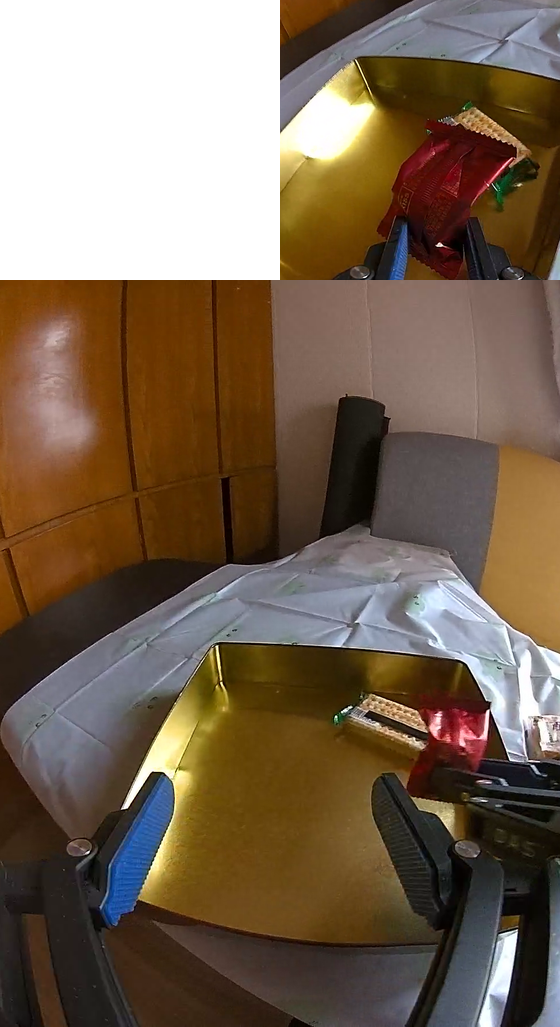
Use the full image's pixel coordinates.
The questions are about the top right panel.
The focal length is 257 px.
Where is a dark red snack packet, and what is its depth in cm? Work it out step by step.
Pixel: (445, 182)
Edge pixels: (413, 253), (472, 131)
Apparent size = √((472 − 413)² + (253 − 131)²) = 136 px
Physical size ≈ 6.3 cm
Depth = focal length × physical size ÷ apparent size = 257 × 6.3 ÷ 136 = 11.9 cm
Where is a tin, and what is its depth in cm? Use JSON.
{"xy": [312, 182], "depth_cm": 26.0}
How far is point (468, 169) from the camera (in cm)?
11.0
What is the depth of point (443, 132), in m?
0.126
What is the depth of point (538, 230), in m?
0.185
